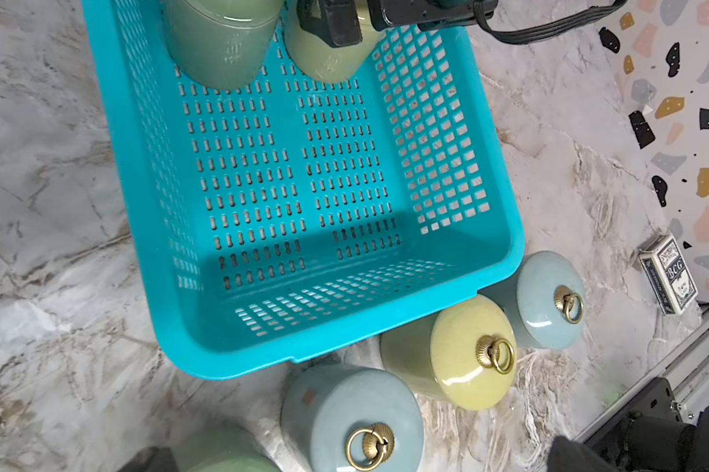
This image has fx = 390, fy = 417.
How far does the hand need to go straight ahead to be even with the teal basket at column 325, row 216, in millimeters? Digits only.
257
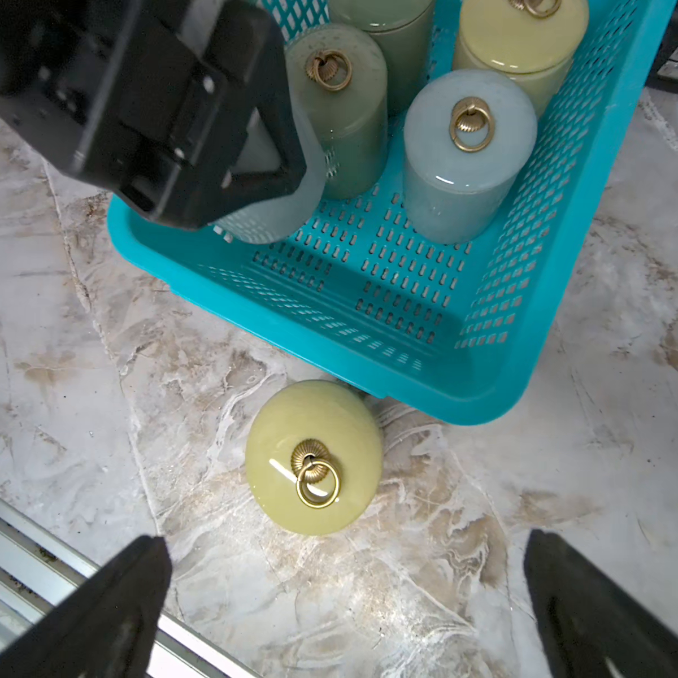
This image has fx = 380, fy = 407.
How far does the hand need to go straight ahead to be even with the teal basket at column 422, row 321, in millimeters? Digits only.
215
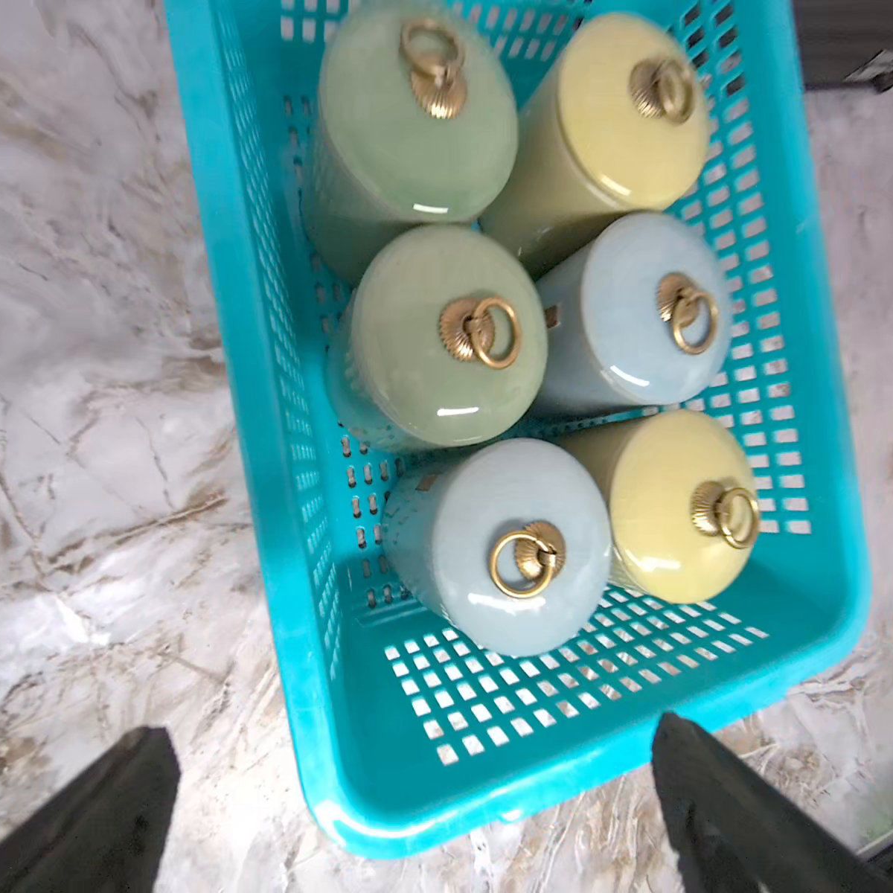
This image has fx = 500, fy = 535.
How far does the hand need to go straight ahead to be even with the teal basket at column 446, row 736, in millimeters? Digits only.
65
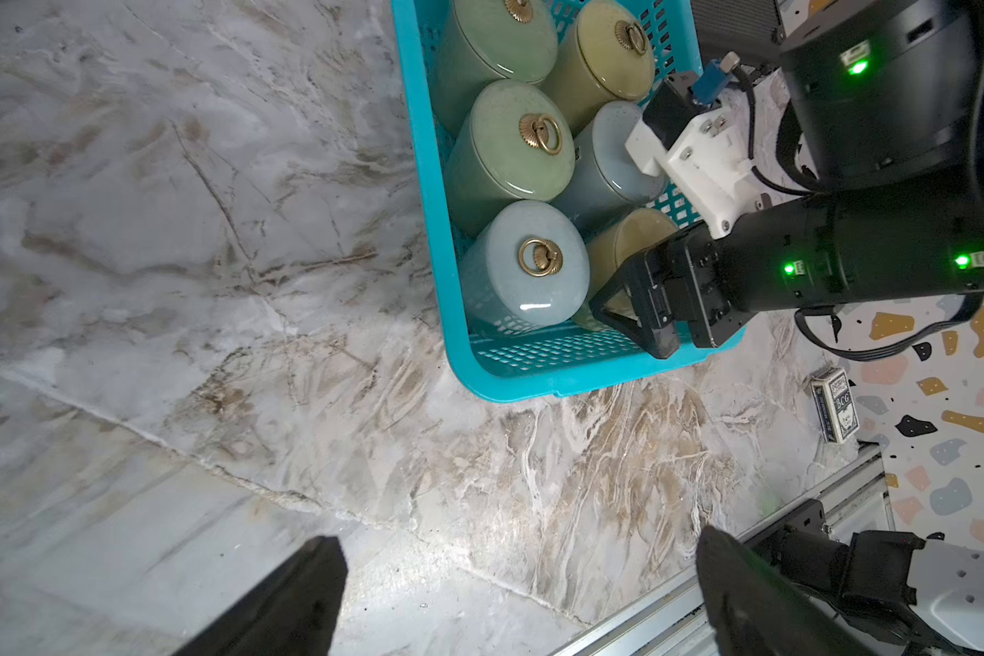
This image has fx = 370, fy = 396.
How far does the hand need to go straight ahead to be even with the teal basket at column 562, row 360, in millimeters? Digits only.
152
